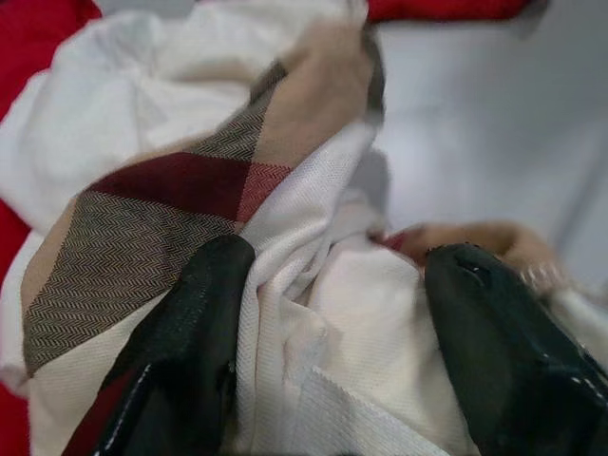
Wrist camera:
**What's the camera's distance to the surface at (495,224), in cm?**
10.6cm

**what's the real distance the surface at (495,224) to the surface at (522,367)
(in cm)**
5.3cm

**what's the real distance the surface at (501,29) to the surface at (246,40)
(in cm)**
14.4cm

